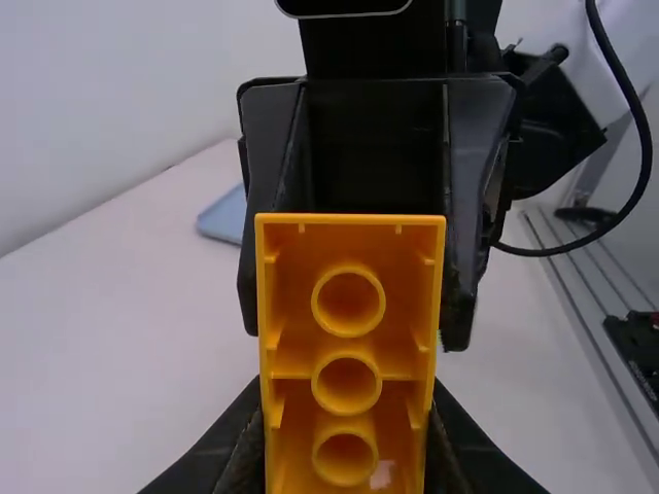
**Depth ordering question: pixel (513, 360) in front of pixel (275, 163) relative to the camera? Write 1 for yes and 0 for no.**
0

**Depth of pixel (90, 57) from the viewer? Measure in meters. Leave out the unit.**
0.517

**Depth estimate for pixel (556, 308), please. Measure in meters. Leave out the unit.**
0.553

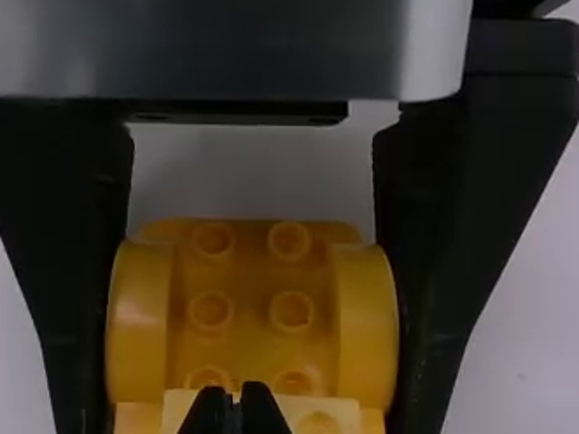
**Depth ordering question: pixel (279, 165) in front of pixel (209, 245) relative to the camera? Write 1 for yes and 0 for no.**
0

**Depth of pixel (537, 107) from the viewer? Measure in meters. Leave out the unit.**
0.108

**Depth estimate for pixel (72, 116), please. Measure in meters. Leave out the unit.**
0.104

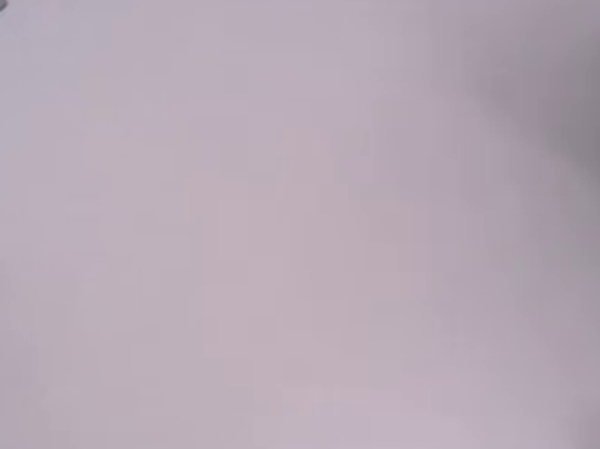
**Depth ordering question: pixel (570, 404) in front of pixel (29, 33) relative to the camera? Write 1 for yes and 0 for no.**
1

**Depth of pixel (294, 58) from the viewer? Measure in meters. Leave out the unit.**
0.358

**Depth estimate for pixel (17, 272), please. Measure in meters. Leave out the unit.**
0.284

